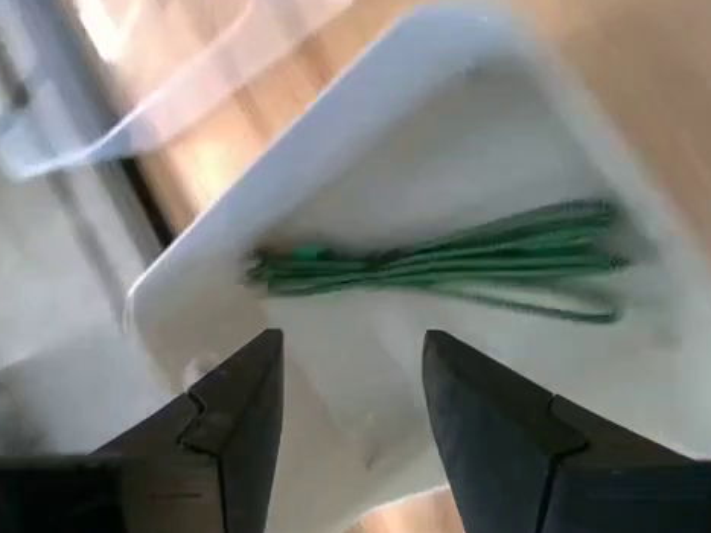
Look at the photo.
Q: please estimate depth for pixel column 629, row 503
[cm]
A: 5.0
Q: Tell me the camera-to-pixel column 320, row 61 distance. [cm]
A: 22.4
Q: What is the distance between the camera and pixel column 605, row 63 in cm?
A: 17.8
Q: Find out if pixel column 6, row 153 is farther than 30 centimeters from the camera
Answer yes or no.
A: No.
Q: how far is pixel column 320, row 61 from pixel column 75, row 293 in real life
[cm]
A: 200.2
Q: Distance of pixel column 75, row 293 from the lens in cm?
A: 188.3
